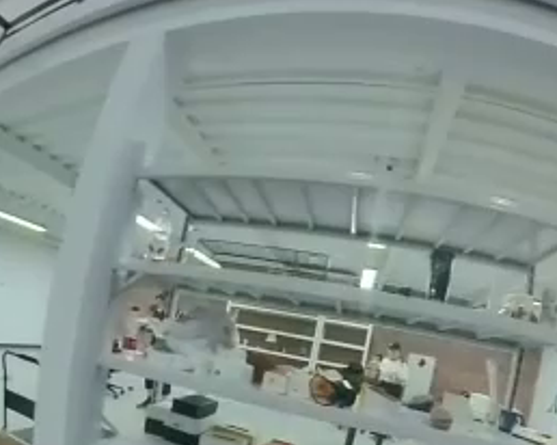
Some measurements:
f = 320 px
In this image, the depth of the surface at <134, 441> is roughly 1.3 metres.
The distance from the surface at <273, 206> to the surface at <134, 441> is 1.5 metres.
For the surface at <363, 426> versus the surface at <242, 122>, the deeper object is the surface at <242, 122>.
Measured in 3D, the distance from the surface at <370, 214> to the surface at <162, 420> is 1.5 metres.
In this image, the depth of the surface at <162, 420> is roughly 1.5 metres.
